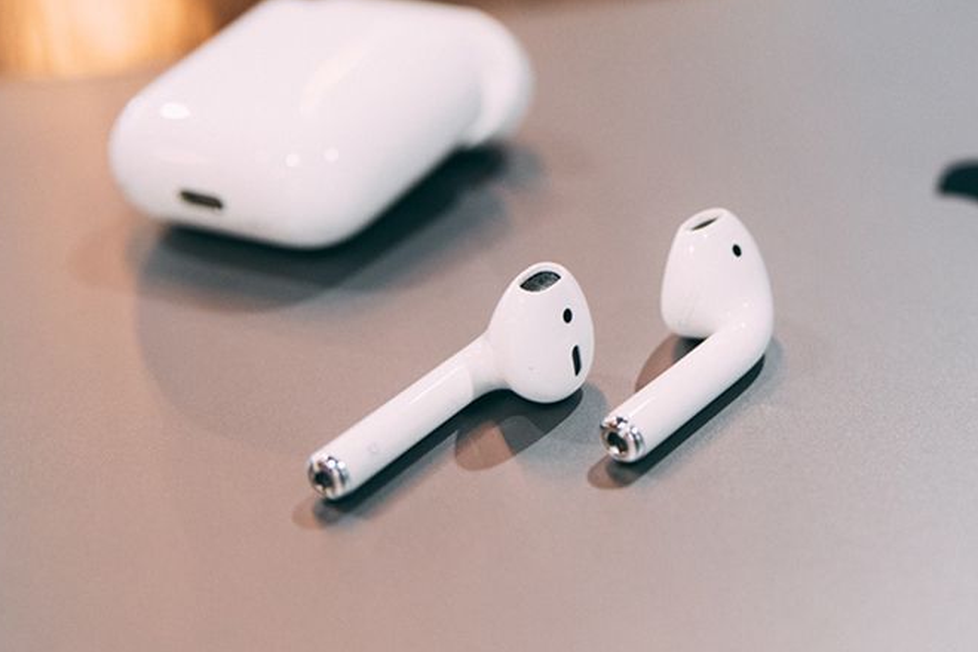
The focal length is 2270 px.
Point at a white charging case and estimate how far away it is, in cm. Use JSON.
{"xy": [315, 112], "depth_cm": 28.6}
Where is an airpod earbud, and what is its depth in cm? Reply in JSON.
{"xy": [480, 369], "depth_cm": 25.1}
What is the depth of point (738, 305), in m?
0.259
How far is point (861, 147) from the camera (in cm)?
30.8
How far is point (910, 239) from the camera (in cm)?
28.4
